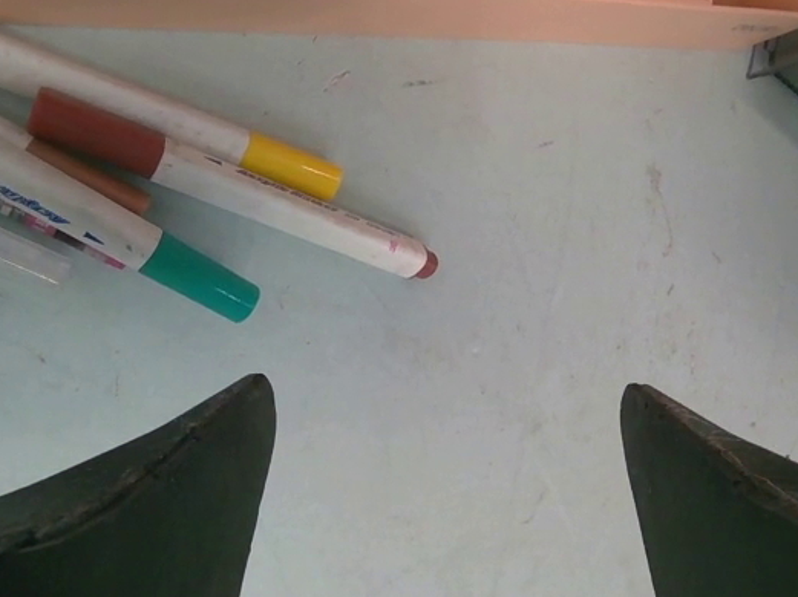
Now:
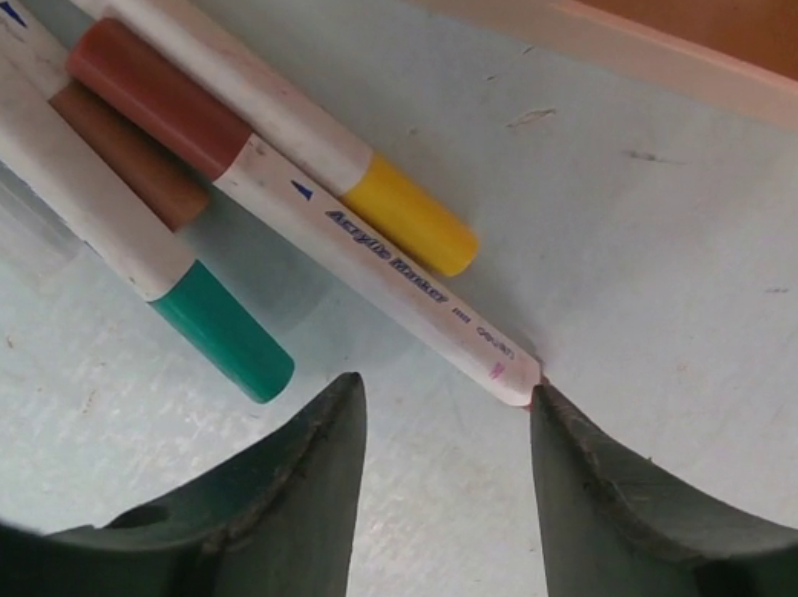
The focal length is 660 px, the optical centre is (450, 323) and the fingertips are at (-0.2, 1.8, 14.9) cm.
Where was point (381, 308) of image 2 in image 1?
[295, 233]
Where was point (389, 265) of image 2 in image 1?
[291, 194]
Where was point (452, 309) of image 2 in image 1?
[344, 214]
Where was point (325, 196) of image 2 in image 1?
[230, 164]
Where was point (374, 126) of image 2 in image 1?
[240, 116]
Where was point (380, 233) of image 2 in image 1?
[274, 179]
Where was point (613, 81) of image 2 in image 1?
[375, 42]
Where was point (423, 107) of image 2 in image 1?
[265, 95]
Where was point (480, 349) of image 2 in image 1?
[375, 234]
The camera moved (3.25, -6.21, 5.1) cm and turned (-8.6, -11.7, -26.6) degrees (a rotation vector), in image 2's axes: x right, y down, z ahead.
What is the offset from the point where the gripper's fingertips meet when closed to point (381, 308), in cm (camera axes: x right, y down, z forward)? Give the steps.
Match in image 1: (295, 233)
Lens distortion: small
Corrected for the turn = (295, 233) rotated by (8.6, 11.7, 26.6) degrees = (505, 104)
Shift in y = 104 − 308 = -204 px
Pixels from centre = 104 − 323 = -219 px
Depth = (focal length × move down − pixels from centre × move ahead) / shift = (660 × (-6.21) − (-219) × 5.1) / (-204) = (-4098.6 − (-1116.9)) / (-204) = -2981.7 / (-204) = 14.6 cm
Right of the camera = (x − centre x) × depth / focal length = (381 − 450) × 14.6 / 660 = -1.5 cm
Down from the camera = (y − centre y) × depth / focal length = (308 − 323) × 14.6 / 660 = -0.3 cm
From the fingertips = (right, down, depth) − fingertips = (-1.5, -0.3, 14.6) − (-0.2, 1.8, 14.9) = (-1.3, -2.1, -0.3) cm
Between the fingers? maybe
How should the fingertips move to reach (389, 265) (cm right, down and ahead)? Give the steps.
Match in image 1: (291, 194)
Lens distortion: small
Corrected for the turn = (291, 194) rotated by (8.6, 11.7, 26.6) degrees = (519, 65)
Shift in y = 65 − 265 = -200 px
Pixels from centre = 65 − 323 = -258 px
Depth = (focal length × move down − pixels from centre × move ahead) / shift = (660 × (-6.21) − (-258) × 5.1) / (-200) = (-4098.6 − (-1315.8)) / (-200) = -2782.8 / (-200) = 13.9 cm
Right of the camera = (x − centre x) × depth / focal length = (389 − 450) × 13.9 / 660 = -1.3 cm
Down from the camera = (y − centre y) × depth / focal length = (265 − 323) × 13.9 / 660 = -1.2 cm
From the fingertips = (right, down, depth) − fingertips = (-1.3, -1.2, 13.9) − (-0.2, 1.8, 14.9) = (-1.1, -3.0, -1.0) cm
Between the fingers? no
